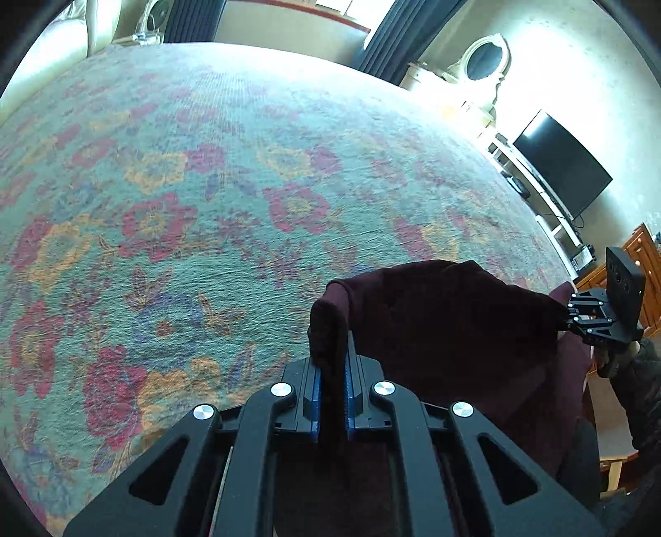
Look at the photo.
Verify: the spot at <150, 180> has smaller depth from the camera than the spot at <165, 347>. -> no
Verify: the spot at <150, 381> has smaller depth from the camera than the spot at <156, 279>. -> yes
Verify: the spot at <191, 177> has smaller depth from the camera than the spot at <403, 109>. -> yes
Checking: how far is the spot at <266, 427> from my camera right now? Round it. Tell me briefly. -> The scene depth at the spot at <266, 427> is 6 cm.
Checking: how far is the spot at <165, 347> from the spot at <150, 180>? Round it. Answer in a sentence. -> distance from the spot at <165, 347> to the spot at <150, 180> is roughly 16 cm
For the log: distance between the spot at <266, 427> and the spot at <191, 177>? Round it. Answer in a sentence. -> Measured in 3D, the distance from the spot at <266, 427> to the spot at <191, 177> is 23 cm.
